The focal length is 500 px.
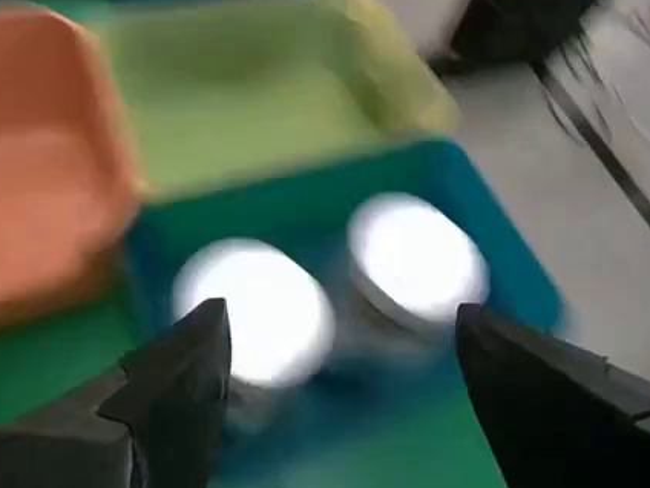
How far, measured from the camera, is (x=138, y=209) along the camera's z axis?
0.213m

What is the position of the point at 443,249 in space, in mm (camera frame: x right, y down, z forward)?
(43, 2, 185)

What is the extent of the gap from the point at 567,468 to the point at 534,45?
1912mm

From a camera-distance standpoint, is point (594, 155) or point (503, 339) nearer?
point (503, 339)

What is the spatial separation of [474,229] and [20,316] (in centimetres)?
23.7

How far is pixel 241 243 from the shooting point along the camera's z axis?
0.928 ft

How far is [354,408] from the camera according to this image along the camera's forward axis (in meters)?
0.258

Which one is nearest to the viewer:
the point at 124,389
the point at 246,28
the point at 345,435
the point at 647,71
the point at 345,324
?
the point at 124,389

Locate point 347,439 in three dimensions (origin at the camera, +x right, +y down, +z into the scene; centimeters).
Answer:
(1.1, 9.8, 25.1)

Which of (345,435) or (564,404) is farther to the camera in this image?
(345,435)

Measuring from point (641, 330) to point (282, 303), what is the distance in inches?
58.42

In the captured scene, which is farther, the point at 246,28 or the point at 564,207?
the point at 564,207

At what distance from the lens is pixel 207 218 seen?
0.813ft

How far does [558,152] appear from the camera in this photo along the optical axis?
1.638m

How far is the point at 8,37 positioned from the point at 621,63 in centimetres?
226.4

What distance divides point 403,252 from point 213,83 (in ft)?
0.717

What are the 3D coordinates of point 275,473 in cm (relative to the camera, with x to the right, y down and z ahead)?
(-2.4, 10.9, 23.5)

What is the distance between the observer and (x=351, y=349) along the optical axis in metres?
0.208

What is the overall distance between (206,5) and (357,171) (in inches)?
5.26

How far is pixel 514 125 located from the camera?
5.467ft

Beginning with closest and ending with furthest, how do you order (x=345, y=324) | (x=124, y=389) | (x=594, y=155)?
(x=124, y=389) → (x=345, y=324) → (x=594, y=155)

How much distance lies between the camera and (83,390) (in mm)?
65

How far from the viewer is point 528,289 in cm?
25.1
